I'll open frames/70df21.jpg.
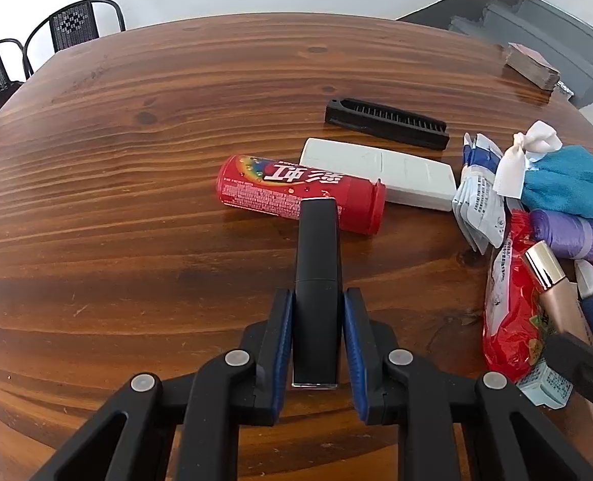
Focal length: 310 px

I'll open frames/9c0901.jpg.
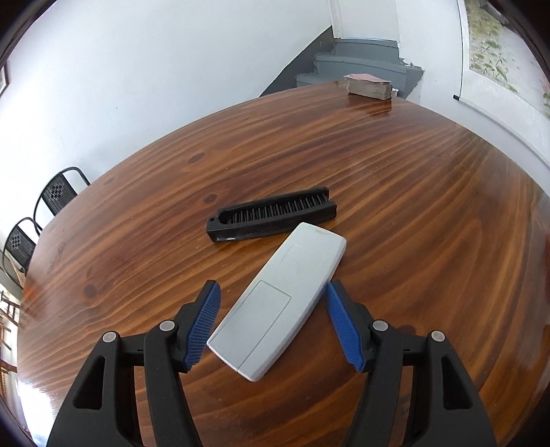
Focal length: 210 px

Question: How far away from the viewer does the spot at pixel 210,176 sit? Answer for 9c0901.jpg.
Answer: 24.0 cm

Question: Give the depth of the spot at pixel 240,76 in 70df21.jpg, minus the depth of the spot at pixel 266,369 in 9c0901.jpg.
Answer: 19.3 cm

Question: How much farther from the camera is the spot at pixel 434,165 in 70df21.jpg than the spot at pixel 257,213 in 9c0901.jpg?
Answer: 2.6 cm

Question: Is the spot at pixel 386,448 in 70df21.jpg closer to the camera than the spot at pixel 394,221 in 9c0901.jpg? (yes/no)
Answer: yes

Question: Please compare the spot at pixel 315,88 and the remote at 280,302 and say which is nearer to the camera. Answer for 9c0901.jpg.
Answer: the remote at 280,302

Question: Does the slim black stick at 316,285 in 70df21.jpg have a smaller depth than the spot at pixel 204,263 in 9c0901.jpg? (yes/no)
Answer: yes

